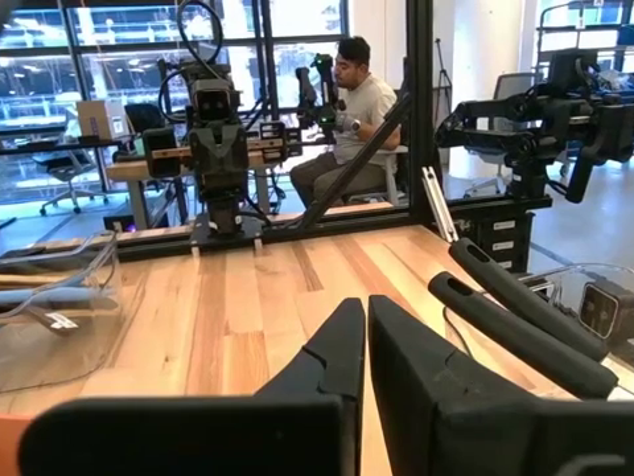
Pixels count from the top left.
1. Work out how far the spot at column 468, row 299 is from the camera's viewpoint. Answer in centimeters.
26.9
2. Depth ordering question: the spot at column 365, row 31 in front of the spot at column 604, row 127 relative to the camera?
Nope
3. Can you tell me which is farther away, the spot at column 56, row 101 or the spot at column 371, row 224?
spot at column 56, row 101
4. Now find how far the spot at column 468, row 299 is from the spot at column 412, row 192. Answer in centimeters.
54.0
